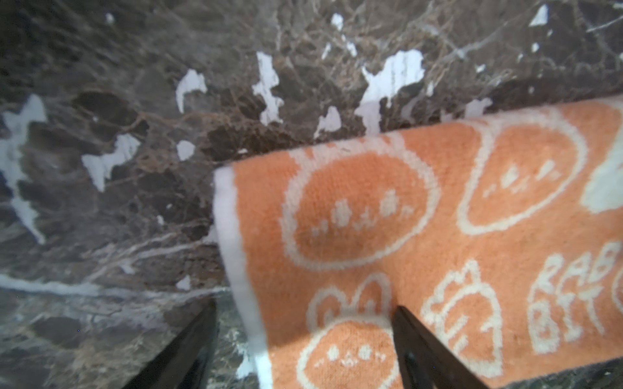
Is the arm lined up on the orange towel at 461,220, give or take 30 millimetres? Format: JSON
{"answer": false}

